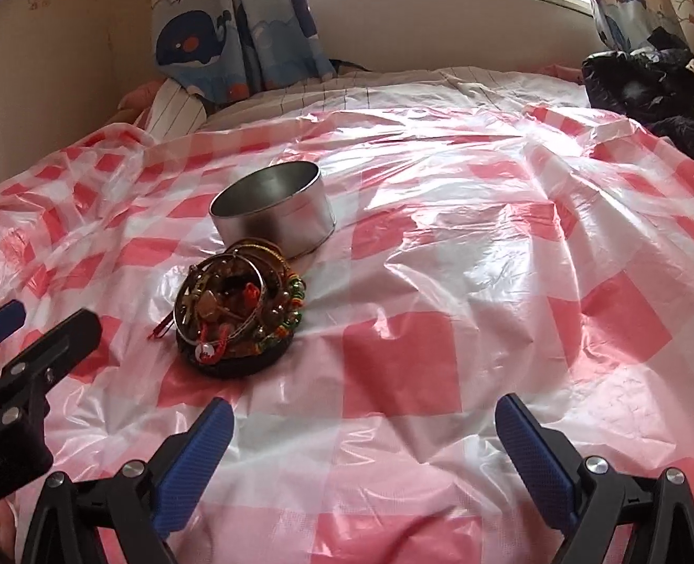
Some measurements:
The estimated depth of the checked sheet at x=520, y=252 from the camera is 18.1 cm.
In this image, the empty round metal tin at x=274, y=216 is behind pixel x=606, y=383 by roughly 12.5 cm.
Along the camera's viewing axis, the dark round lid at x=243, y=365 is 16.2 cm out.
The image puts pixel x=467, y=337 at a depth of 15.1 cm.
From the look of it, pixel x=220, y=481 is 10.7 cm from the camera.
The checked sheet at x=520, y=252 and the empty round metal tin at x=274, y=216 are 16.8 cm apart.
